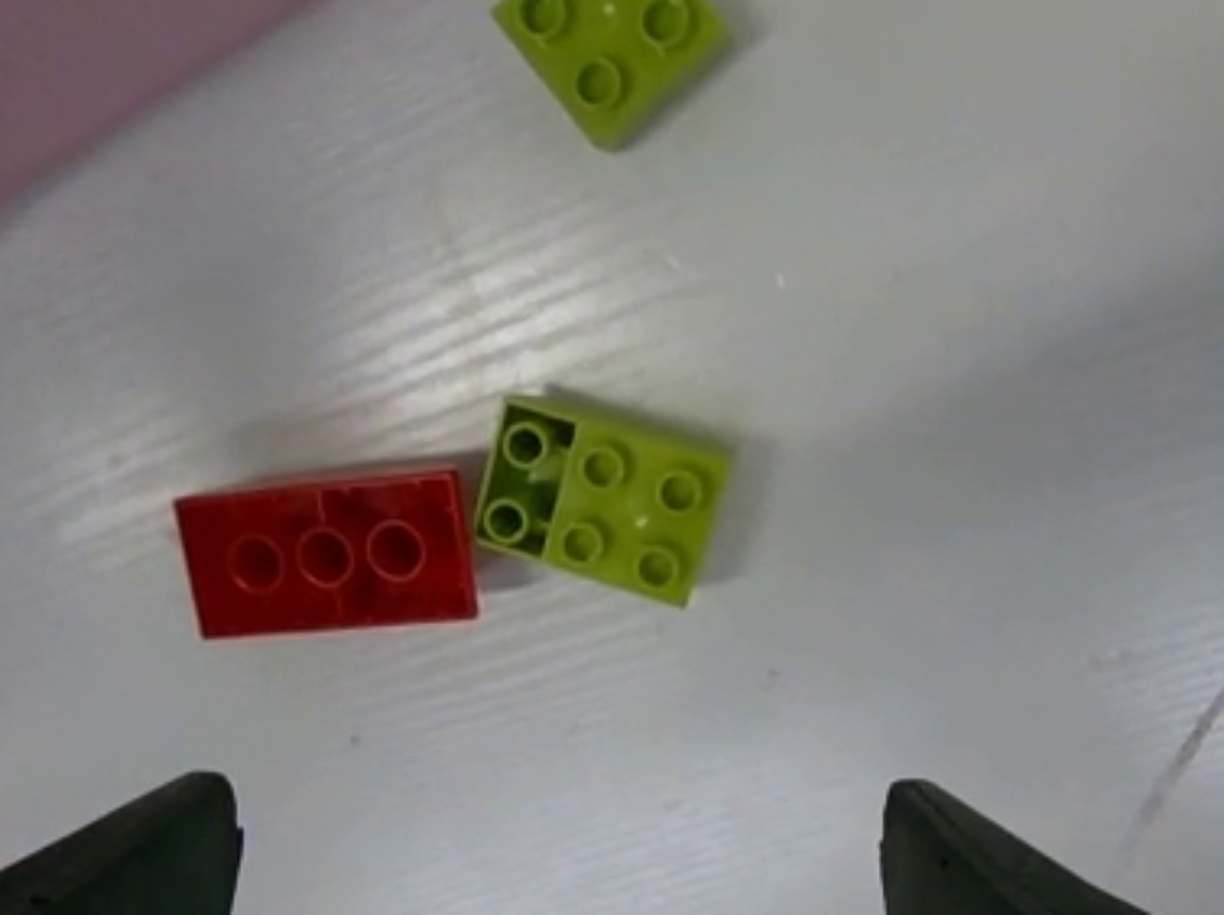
What's the distance to the red lego at (x=310, y=553) from the camera position in cm?
The depth is 27.2 centimetres.

Looking at the red lego at (x=310, y=553), how wide is it in cm?
About 3.1 centimetres across.

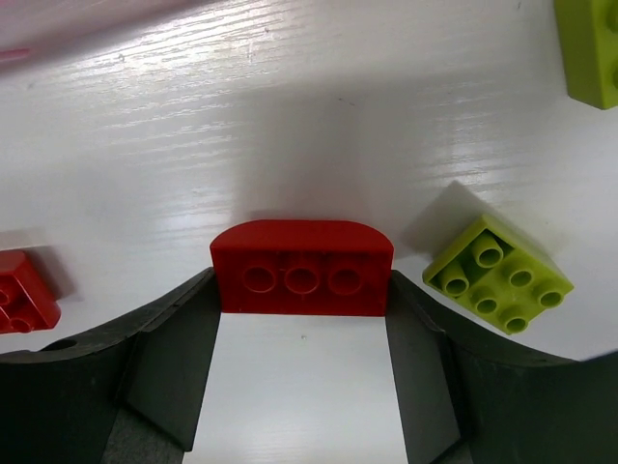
What's the distance to the red lego at (x=312, y=268) from the camera position in cm?
The depth is 13.1 centimetres.

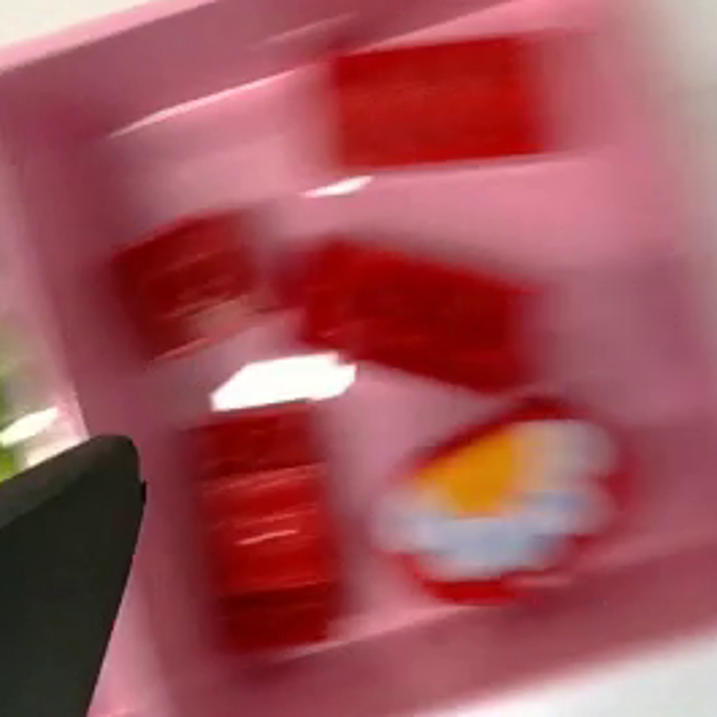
What's the distance to the wider pink bin from the camera position in cm?
The depth is 28.9 centimetres.

